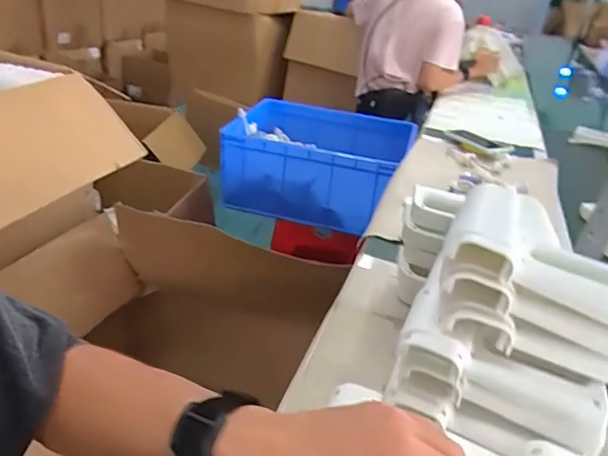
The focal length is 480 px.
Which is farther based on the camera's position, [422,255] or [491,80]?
[491,80]

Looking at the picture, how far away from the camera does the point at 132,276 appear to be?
120.7 cm

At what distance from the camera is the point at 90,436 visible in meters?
0.348

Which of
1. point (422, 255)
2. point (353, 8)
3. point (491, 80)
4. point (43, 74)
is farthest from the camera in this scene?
point (353, 8)

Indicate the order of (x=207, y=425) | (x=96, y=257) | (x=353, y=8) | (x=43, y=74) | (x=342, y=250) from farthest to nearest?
(x=353, y=8) → (x=342, y=250) → (x=96, y=257) → (x=43, y=74) → (x=207, y=425)

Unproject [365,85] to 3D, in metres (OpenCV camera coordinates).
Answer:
(0.235, -0.547, 1.854)

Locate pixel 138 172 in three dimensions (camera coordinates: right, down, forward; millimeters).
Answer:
(-598, -202, 1748)

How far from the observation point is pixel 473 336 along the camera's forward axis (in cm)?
49.6

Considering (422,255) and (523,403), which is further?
(422,255)

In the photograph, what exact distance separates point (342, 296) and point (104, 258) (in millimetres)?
728

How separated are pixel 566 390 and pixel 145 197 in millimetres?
1583

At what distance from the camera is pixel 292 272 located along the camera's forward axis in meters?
1.062

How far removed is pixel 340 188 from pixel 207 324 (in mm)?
500

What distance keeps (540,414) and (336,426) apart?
0.245 meters

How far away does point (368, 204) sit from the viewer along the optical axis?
1292 mm

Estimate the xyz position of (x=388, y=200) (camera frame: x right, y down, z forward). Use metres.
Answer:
(0.220, -0.072, 1.255)

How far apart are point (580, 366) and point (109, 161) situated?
2.972ft

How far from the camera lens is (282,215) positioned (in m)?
1.419

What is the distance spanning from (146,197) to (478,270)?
152.0 cm

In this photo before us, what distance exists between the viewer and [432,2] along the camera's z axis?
4.752 feet

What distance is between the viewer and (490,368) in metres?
0.443

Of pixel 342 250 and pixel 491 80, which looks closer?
pixel 342 250

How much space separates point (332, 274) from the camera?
1.020 m
